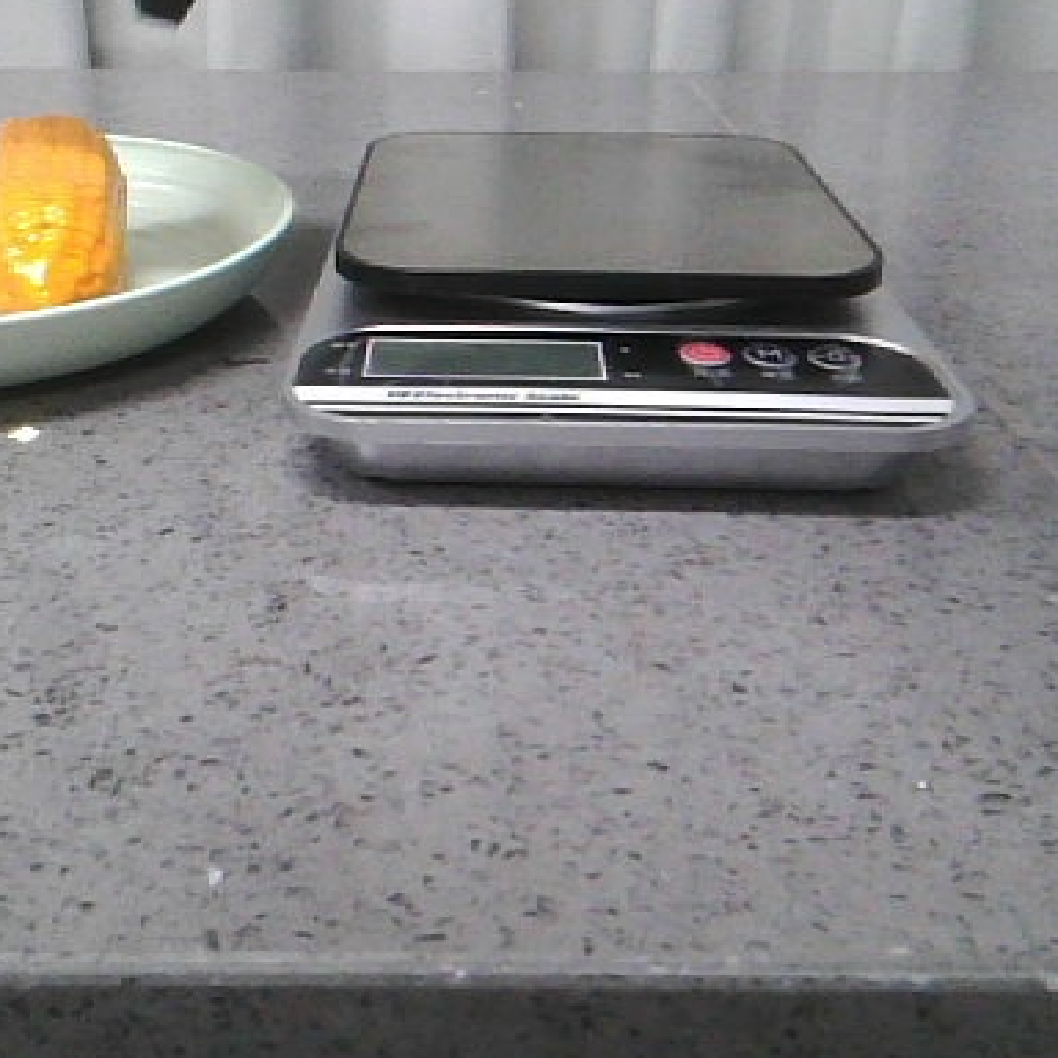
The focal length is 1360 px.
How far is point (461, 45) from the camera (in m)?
0.76
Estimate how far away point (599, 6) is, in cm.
82.0
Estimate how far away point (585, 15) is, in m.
0.82
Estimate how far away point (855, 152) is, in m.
0.83
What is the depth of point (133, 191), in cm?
47.3
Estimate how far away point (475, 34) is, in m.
0.75
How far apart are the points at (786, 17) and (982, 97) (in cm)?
14.4
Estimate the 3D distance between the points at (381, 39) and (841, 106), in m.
0.28
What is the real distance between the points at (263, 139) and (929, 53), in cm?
37.8
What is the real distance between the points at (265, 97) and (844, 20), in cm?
34.7
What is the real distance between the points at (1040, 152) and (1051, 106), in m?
0.03
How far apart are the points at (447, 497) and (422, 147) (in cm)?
52.3
